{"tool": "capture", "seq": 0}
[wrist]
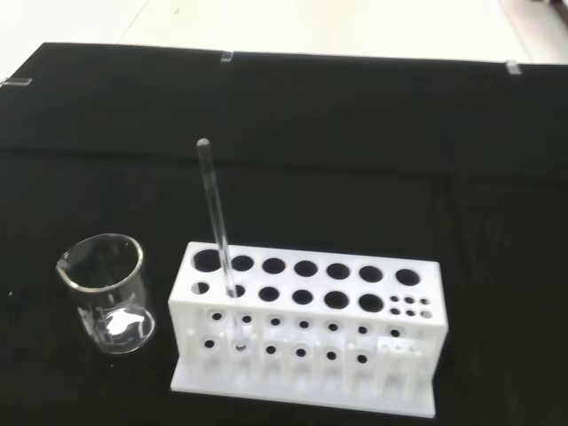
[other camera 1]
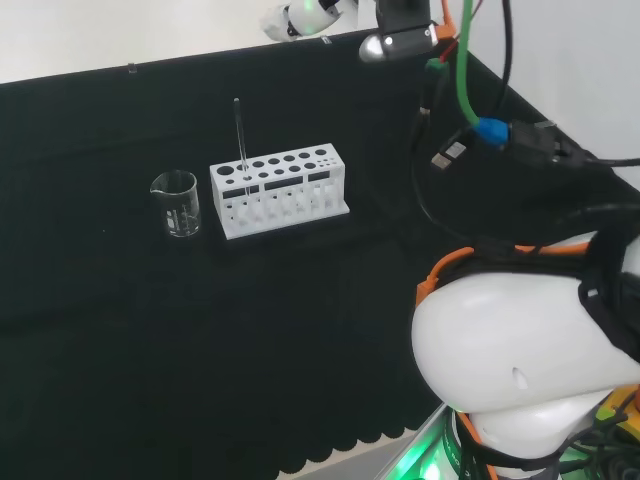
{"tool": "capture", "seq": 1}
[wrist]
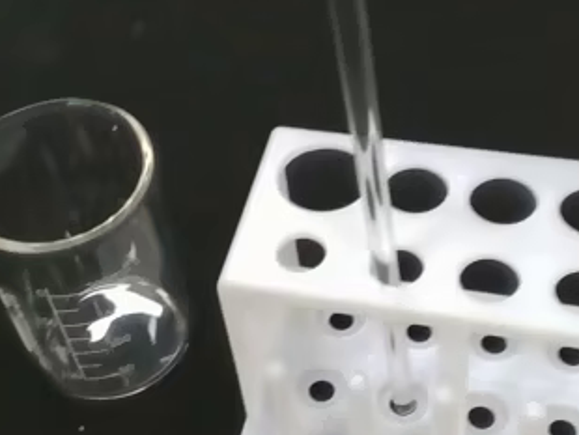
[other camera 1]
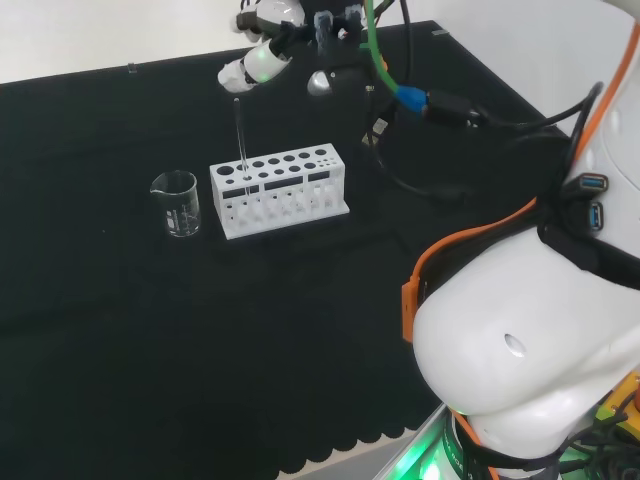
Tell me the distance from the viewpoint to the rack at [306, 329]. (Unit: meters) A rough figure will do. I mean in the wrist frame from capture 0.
0.53m
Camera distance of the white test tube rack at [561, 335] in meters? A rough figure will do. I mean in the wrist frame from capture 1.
0.33m
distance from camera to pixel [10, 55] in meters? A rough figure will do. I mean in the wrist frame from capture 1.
0.56m
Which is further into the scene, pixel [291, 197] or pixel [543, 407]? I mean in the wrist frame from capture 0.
pixel [291, 197]
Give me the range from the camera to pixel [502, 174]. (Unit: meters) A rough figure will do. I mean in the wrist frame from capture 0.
0.71m
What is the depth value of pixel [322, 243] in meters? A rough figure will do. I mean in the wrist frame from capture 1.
0.36m
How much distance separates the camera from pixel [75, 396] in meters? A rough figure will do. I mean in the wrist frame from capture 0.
0.48m
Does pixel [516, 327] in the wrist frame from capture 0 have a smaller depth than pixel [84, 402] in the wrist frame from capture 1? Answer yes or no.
no
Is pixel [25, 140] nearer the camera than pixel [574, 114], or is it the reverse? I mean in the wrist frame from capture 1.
pixel [25, 140]
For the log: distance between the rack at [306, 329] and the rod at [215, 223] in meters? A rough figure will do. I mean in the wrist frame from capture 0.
0.18m
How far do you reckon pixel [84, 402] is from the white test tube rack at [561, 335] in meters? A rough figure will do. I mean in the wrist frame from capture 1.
0.19m
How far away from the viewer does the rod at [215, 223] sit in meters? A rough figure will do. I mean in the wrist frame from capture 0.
0.40m
